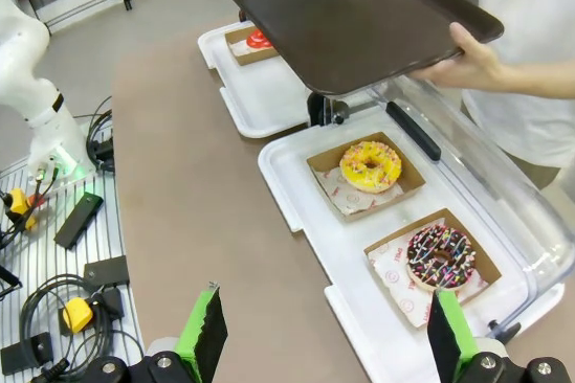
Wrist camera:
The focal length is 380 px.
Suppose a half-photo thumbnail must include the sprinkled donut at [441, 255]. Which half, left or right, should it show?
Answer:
Right.
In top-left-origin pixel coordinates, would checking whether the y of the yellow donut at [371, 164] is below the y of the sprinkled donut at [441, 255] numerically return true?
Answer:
Yes.
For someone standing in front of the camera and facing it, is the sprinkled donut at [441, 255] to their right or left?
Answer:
Left.
